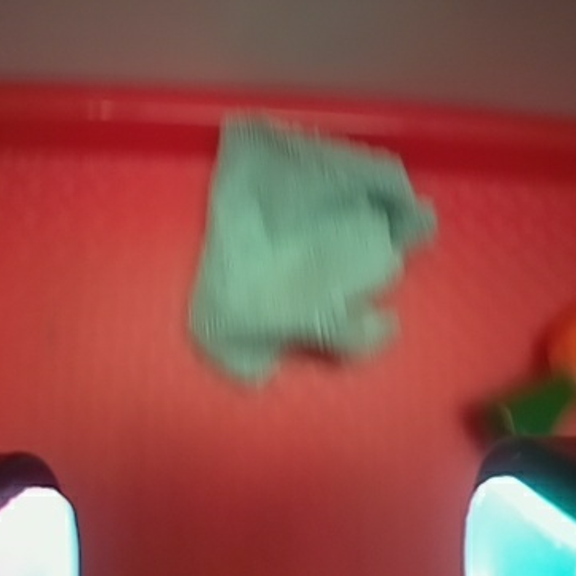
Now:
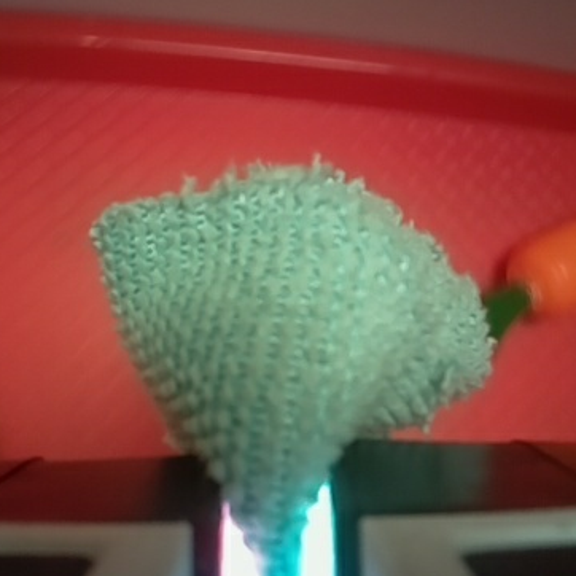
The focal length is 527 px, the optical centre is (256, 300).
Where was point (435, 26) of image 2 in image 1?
[456, 82]
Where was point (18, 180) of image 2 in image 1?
[0, 267]
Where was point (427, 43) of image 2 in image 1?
[447, 100]
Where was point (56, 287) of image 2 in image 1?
[43, 386]
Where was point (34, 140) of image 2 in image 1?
[17, 222]
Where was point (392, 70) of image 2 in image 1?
[410, 131]
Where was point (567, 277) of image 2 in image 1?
out of view
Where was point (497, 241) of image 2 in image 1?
[534, 314]
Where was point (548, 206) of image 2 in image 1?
out of view
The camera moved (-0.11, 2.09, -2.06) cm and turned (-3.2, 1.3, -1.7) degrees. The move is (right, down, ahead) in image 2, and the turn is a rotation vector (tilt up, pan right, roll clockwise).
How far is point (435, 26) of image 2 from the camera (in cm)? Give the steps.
Match in image 1: (456, 82)
Lens distortion: too large to triangulate
Depth ≈ 18.6 cm
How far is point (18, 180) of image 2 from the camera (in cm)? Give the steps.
Match in image 1: (0, 267)
Lens distortion: small
Without the rotation = (0, 267) rotated by (3.2, -1.3, 1.7) degrees = (-15, 229)
Parallax in y = 229 - 180 = 49 px
Pixels from centre = 229 - 300 = -71 px
Depth = (focal length * move down - pixels from centre * move ahead) / parallax = (527 * 2.09 - (-71) * (-2.06)) / 49 = (1101.43 - 146.26) / 49 = 955.17 / 49 = 19.5 cm
